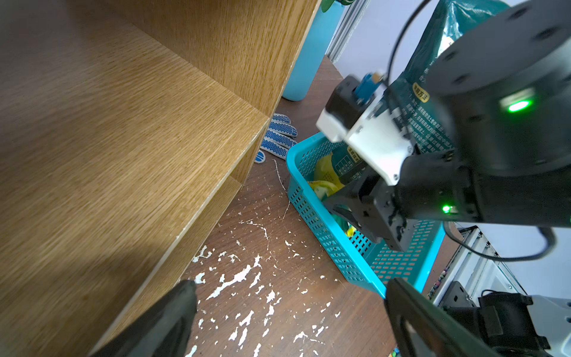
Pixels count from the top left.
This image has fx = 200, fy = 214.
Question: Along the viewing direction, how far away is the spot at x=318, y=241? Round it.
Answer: 37 centimetres, roughly.

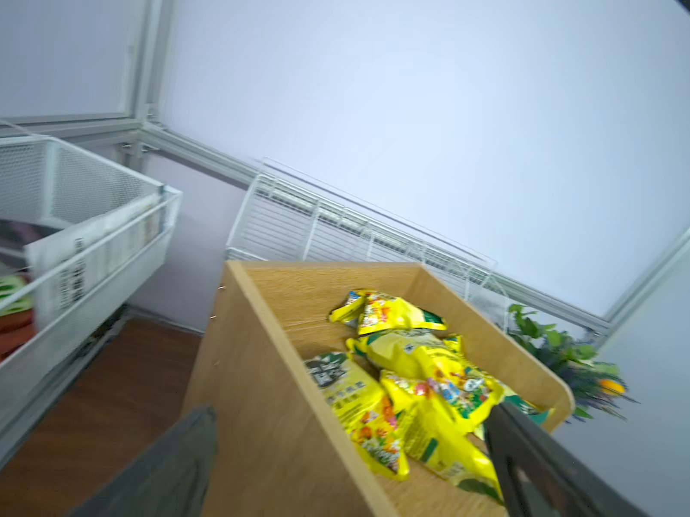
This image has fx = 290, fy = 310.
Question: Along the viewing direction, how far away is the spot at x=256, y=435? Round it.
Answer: 20 centimetres, roughly.

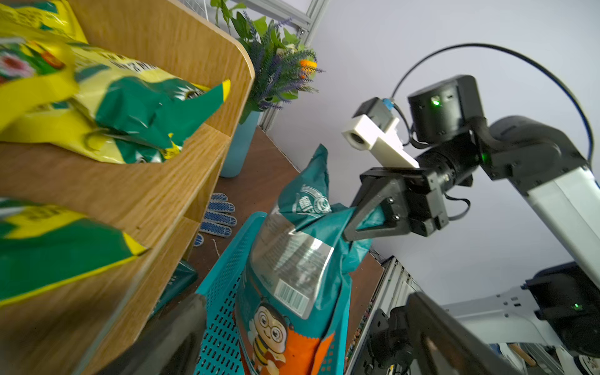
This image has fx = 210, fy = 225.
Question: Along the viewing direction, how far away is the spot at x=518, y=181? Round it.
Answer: 23 centimetres, roughly.

